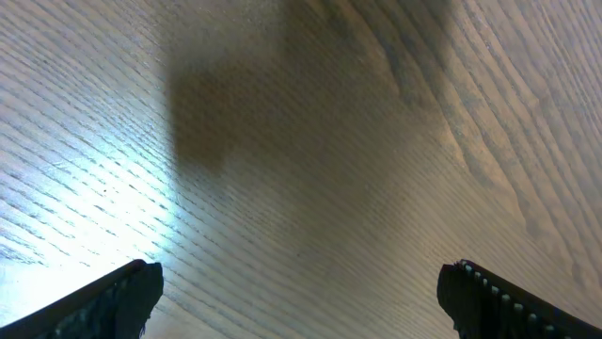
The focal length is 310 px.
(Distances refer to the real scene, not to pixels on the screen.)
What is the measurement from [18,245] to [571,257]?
394 mm

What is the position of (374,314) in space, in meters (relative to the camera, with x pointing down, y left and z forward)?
(0.104, -0.051, 0.218)

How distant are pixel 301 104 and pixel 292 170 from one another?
0.123 feet

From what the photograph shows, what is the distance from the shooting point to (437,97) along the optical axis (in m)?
0.188

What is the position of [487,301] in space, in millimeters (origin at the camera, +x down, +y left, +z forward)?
(34, -47, 78)

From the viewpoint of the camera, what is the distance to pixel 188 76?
0.483 ft

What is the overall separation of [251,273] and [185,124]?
9.4 centimetres

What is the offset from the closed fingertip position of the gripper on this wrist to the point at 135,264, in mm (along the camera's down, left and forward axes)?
(-6, 48, -7)

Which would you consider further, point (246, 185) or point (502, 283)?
point (246, 185)

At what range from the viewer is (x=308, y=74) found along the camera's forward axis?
163mm

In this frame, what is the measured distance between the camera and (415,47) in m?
0.176

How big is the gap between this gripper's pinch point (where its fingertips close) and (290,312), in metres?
0.118

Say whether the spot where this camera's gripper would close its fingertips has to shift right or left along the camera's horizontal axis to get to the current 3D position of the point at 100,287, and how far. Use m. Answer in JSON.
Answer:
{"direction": "left", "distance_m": 0.048}

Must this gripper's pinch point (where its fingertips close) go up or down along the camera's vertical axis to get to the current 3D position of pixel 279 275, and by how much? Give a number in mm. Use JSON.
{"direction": "down", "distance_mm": 31}

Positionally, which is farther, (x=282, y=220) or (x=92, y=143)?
(x=282, y=220)

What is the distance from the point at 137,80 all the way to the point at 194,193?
0.061m

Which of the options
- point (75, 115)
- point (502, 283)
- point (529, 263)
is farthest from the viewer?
point (529, 263)

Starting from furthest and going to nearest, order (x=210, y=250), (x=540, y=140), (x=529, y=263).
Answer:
(x=529, y=263) → (x=540, y=140) → (x=210, y=250)

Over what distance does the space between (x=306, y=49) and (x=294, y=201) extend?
8.4 cm

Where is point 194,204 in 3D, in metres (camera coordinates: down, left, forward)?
(0.019, 0.058, 0.163)

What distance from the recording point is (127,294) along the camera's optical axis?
0.082m

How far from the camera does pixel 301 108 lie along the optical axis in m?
0.166

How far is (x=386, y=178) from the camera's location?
19.2cm

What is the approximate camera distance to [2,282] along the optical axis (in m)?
0.146

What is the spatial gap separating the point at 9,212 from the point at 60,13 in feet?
0.305

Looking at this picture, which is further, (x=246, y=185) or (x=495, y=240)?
(x=495, y=240)

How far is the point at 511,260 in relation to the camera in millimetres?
244
